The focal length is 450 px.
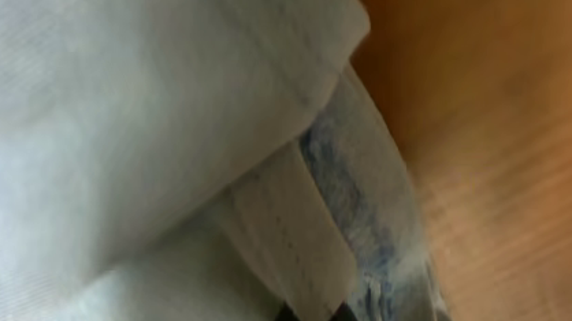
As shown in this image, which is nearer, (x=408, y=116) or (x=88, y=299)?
(x=408, y=116)

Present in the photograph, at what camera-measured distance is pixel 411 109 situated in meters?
0.078

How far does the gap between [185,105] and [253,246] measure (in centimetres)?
3.1

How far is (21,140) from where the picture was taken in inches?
3.49

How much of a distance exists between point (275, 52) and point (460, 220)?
0.048 metres

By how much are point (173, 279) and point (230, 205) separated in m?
0.022

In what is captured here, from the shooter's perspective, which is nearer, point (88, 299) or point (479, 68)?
point (479, 68)

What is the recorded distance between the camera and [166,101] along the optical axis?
0.083m

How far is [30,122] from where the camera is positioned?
87mm

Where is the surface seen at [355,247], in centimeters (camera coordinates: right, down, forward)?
(1.5, 1.8, 9.2)

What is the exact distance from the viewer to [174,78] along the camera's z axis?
0.082 metres

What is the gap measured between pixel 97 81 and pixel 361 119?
0.049m

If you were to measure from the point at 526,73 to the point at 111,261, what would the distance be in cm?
9.0

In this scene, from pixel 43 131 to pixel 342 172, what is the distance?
0.058 meters

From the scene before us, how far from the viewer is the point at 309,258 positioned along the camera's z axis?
92 mm

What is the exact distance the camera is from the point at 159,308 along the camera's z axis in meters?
0.100

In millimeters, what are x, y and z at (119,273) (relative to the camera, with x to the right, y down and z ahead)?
(-36, 25, 98)

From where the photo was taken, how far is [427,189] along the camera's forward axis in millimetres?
84

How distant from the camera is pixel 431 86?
0.250 ft

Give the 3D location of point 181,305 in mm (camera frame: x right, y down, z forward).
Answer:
(-23, 32, 99)
